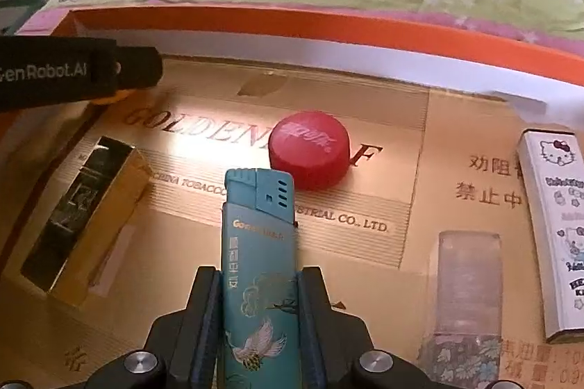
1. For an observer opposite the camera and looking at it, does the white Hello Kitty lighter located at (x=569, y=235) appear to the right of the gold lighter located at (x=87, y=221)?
no
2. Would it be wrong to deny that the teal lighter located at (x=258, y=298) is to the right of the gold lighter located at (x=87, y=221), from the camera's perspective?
yes
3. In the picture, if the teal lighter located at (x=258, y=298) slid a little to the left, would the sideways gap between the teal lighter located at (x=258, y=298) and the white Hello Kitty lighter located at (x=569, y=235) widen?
yes
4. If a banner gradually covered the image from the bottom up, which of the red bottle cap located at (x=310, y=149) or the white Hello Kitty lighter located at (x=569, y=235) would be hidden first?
the white Hello Kitty lighter
